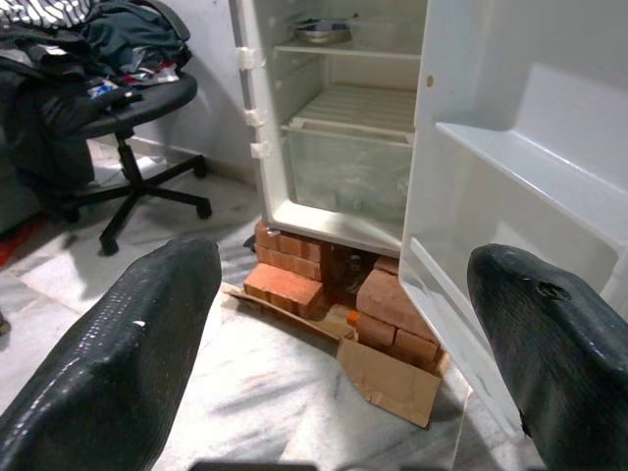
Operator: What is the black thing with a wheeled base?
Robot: It is an office chair.
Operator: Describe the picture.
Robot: Two dark gripper fingers face a nearly empty white fridge propped on bricks, with a chair piled with clothes on the left and a marble-like floor below.
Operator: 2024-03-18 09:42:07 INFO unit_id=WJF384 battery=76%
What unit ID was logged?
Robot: The logged unit ID is WJF384.
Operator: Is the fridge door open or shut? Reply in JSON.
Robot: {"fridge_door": "open"}
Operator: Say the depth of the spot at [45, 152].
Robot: 1.048 metres.
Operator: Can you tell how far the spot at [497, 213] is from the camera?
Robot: 0.542 metres.
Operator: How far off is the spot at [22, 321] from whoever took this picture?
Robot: 1.110 metres.
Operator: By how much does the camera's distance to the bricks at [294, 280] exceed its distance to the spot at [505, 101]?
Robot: 0.581 metres.
